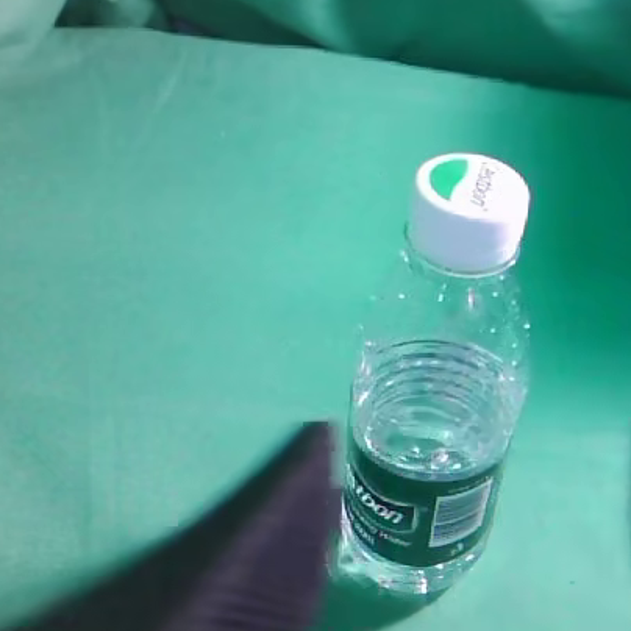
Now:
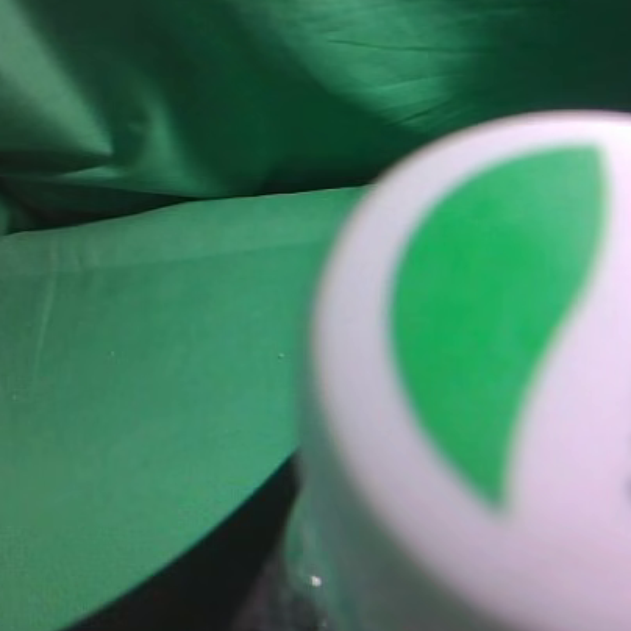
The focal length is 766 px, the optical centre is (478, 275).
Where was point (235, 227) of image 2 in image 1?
[358, 77]
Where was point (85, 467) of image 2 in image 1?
[178, 205]
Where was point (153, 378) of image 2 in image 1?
[259, 160]
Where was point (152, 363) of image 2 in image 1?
[260, 149]
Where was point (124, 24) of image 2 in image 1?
out of view
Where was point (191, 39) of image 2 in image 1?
out of view
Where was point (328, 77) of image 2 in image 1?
out of view
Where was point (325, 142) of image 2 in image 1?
[465, 22]
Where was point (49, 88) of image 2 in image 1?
out of view
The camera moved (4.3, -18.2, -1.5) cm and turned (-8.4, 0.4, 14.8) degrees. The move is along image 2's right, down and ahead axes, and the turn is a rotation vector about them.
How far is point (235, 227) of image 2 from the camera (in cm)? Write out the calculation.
In image 1: (358, 77)
Lens distortion: small
With the camera's turn undone = (358, 77) rotated by (8.4, -0.4, -14.8) degrees = (283, -7)
Parallax in y = -7 - 227 = -234 px
Pixels from centre = -7 - 275 = -282 px
Depth = (focal length · move down - pixels from centre · move ahead) / parallax = (766 · (-18.2) - (-282) · (-1.5)) / (-234) = (-13941.2 - 423) / (-234) = -14364.2 / (-234) = 61.4 cm
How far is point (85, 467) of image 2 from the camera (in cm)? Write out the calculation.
In image 1: (178, 205)
Lens distortion: small
With the camera's turn undone = (178, 205) rotated by (8.4, -0.4, -14.8) degrees = (144, 173)
Parallax in y = 173 - 467 = -294 px
Pixels from centre = 173 - 275 = -102 px
Depth = (focal length · move down - pixels from centre · move ahead) / parallax = (766 · (-18.2) - (-102) · (-1.5)) / (-294) = (-13941.2 - 153) / (-294) = -14094.2 / (-294) = 47.9 cm
